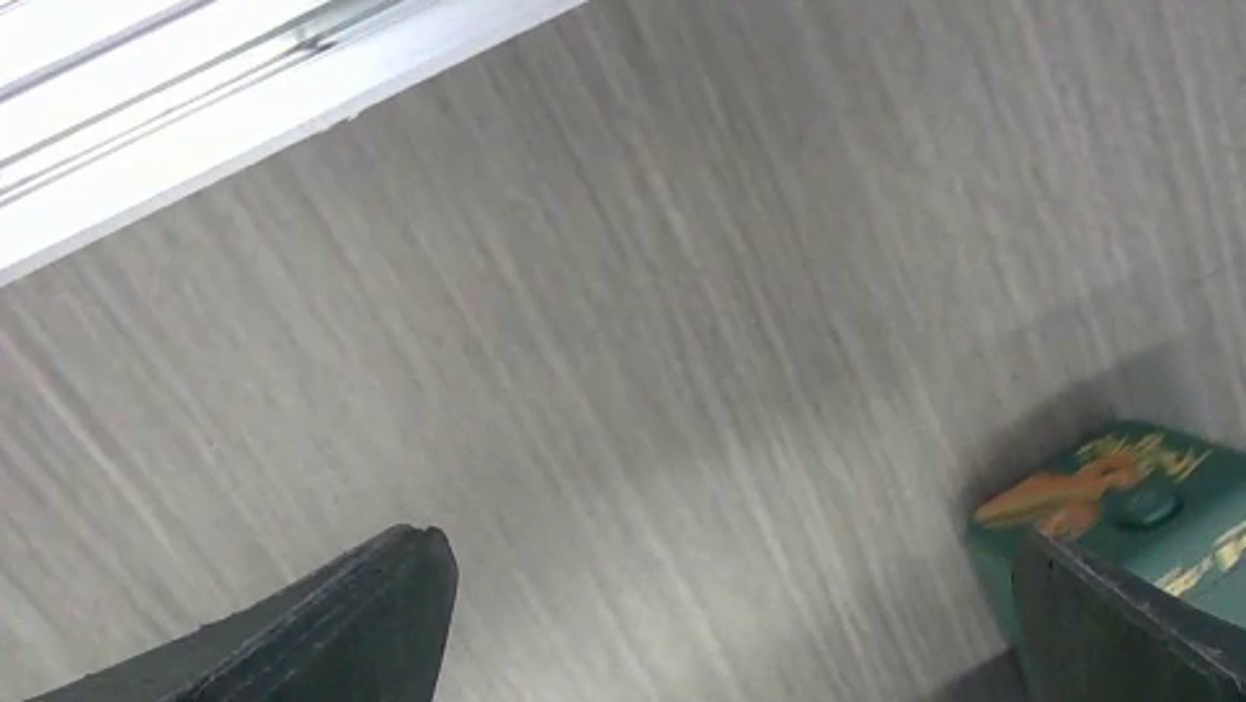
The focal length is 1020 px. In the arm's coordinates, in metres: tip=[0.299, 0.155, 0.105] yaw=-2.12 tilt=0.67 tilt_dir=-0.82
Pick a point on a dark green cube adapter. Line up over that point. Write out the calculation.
Dark green cube adapter: pixel (1190, 512)
Going straight down, the gripper lands at: (652, 425)
Gap right in the picture ~ 0.106 m
Gap up in the picture ~ -0.012 m
Picture right, in the arm's axes = (cos(yaw), sin(yaw)) = (cos(-2.12), sin(-2.12)) = (-0.522, -0.853)
Picture up, in the arm's axes = (-sin(yaw), cos(yaw)) = (0.853, -0.522)
Move = gap right * picture right + gap up * picture up = 0.106 * (-0.522, -0.853) + (-0.012) * (0.853, -0.522) = (-0.066, -0.084) m
New position = tip + move = (0.299, 0.155) + (-0.066, -0.084) = (0.233, 0.071) m
Distance to move = sqrt((-0.066)**2 + (-0.084)**2) = 0.107 m
Lined up before moving (within 0.02 m)? 0.107 >= 0.02, so no
